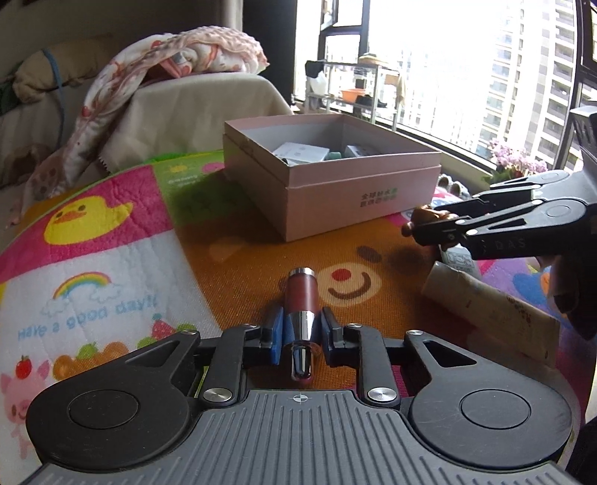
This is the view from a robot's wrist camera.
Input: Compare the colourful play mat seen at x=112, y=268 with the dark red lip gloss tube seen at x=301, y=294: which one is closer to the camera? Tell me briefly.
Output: The dark red lip gloss tube, I think.
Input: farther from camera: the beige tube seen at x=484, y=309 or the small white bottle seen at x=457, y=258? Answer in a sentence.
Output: The small white bottle is the farther one.
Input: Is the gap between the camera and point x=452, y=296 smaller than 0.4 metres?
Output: yes
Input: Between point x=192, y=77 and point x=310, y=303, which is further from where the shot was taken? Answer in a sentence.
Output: The more distant is point x=192, y=77.
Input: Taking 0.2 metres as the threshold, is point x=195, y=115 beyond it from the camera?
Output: yes
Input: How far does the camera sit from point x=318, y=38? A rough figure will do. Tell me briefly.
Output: 2.62 metres, roughly.
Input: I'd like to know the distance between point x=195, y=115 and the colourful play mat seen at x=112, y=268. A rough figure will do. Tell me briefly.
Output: Approximately 0.32 metres.
